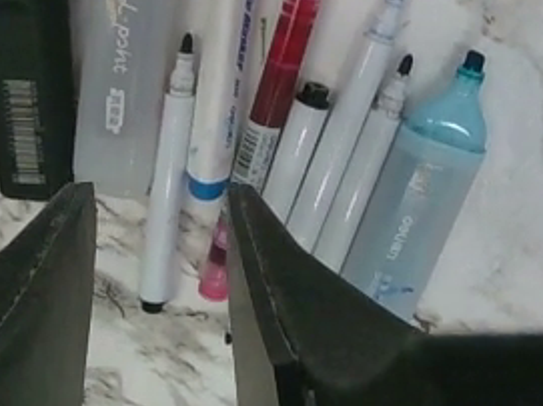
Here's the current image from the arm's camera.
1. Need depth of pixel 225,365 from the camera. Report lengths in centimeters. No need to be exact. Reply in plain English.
The estimated depth of pixel 225,365 from the camera is 26cm.
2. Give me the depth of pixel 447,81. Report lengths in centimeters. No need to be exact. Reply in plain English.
Measured from the camera, pixel 447,81 is 22cm away.
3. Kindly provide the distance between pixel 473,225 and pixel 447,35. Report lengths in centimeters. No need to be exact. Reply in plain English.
Pixel 473,225 and pixel 447,35 are 6cm apart.
